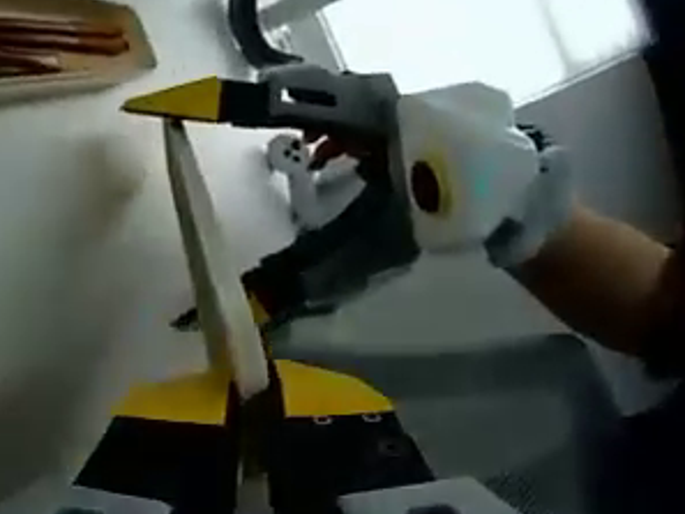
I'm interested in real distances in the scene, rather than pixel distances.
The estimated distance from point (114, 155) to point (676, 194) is 3.3 metres.
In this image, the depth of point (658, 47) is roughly 2.4 metres.
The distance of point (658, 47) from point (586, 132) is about 0.8 metres.
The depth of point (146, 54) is 0.3 metres.
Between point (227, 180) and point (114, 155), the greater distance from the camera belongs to point (227, 180).
